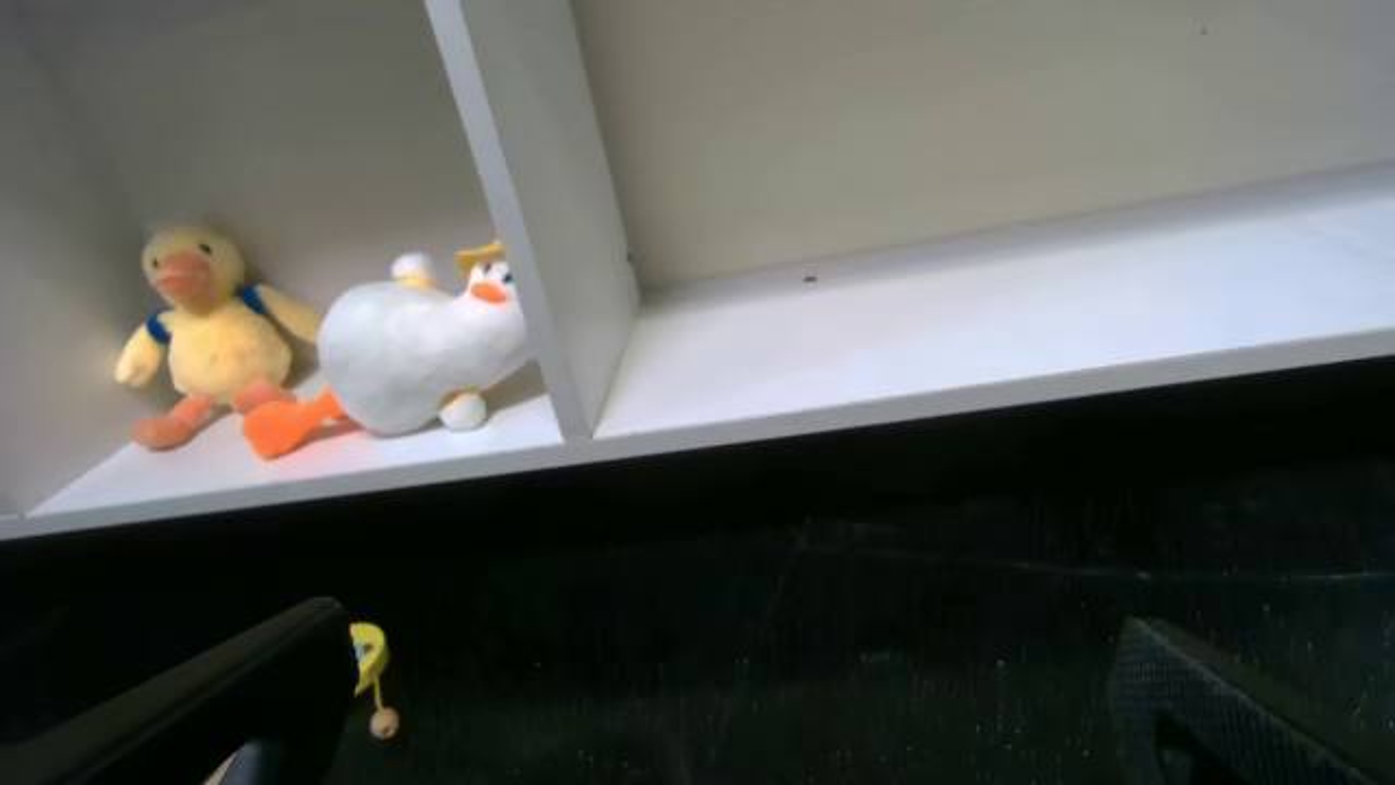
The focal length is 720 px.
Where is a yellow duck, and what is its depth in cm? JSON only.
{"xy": [229, 352], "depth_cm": 43.0}
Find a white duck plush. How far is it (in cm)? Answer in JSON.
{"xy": [423, 347], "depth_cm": 34.0}
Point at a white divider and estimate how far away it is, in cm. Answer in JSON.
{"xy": [506, 40], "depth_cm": 29.2}
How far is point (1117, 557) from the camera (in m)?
0.32
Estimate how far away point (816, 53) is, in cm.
42.8
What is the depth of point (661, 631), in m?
0.34
